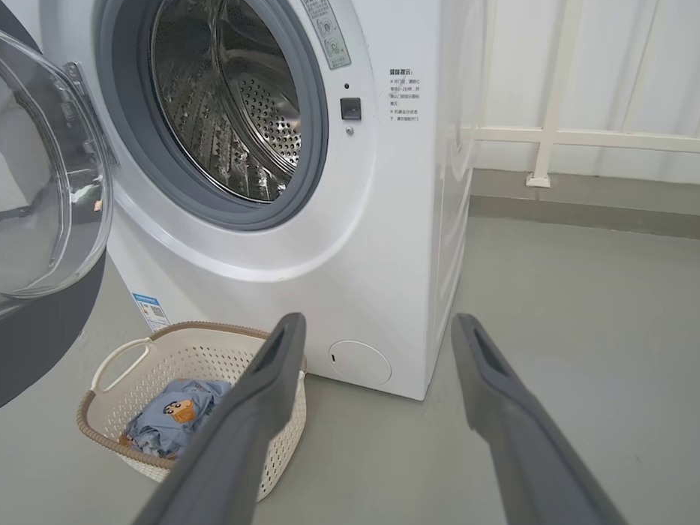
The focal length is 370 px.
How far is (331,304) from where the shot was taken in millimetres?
521

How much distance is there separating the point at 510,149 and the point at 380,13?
0.948 meters

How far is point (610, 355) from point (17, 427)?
103.3 centimetres

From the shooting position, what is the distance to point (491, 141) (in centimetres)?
113.5

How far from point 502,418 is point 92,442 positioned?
0.721 metres

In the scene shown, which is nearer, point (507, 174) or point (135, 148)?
point (135, 148)

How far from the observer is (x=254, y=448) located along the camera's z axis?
0.069 metres

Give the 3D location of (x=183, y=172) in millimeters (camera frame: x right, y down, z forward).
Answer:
(-249, -133, 560)

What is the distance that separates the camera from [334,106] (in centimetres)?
38.4

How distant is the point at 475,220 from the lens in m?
1.118

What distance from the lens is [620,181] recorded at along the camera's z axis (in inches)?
43.69

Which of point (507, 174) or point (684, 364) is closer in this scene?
point (684, 364)

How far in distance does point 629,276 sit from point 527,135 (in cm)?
46.6

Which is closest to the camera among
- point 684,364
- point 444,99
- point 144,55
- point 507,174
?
point 444,99

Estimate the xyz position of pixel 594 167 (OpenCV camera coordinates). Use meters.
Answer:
(0.764, -0.297, 1.124)

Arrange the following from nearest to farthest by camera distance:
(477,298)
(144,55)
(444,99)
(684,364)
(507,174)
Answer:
(444,99), (144,55), (684,364), (477,298), (507,174)

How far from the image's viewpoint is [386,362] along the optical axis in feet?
1.800

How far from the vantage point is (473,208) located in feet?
3.700

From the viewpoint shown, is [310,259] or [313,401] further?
[313,401]

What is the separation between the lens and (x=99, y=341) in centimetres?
79.4

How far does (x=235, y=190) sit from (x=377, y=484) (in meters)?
0.477

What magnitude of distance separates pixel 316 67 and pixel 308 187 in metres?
0.131

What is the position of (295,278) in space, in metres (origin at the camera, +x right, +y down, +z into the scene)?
(-0.077, 0.023, 0.519)
